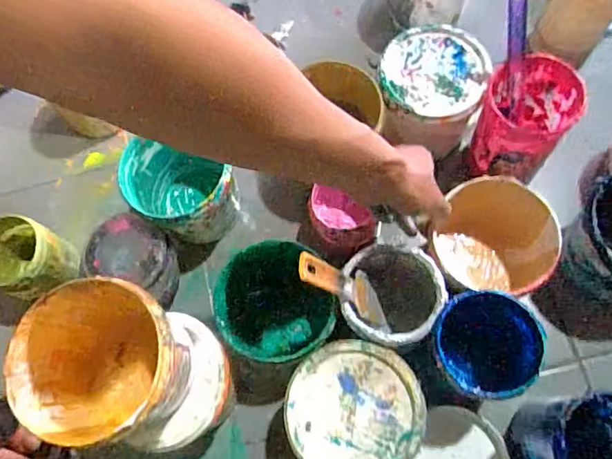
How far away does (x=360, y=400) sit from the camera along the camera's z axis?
48.9cm

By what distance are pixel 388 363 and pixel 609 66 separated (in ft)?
1.735

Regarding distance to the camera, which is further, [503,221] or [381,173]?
[503,221]

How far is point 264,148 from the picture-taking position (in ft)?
1.020

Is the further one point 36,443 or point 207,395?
point 36,443

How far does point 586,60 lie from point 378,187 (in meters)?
0.444

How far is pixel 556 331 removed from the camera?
60.0 cm

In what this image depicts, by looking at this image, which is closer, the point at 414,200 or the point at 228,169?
the point at 414,200

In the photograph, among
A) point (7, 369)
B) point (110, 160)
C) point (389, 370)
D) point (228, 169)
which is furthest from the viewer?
point (110, 160)

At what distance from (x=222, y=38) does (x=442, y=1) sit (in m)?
0.529

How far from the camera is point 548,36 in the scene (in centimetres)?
66.0

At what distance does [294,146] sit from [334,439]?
29.2 centimetres

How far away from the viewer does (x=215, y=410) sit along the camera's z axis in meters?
0.494

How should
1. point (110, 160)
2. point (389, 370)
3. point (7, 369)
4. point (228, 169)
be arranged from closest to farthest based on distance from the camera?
1. point (7, 369)
2. point (389, 370)
3. point (228, 169)
4. point (110, 160)

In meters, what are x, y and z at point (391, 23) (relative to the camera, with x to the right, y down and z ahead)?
(0.121, -0.291, 0.739)

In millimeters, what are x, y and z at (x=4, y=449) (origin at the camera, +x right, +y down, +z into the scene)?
(-341, 249, 590)

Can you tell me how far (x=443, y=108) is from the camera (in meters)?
0.578

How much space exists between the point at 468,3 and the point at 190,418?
0.713 metres

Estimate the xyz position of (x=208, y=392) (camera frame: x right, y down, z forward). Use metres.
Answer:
(-0.092, 0.156, 0.497)

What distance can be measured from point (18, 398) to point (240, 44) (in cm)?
32.3

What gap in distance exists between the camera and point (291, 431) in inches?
18.94

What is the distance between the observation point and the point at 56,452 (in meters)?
0.600

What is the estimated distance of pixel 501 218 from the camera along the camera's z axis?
0.578 meters
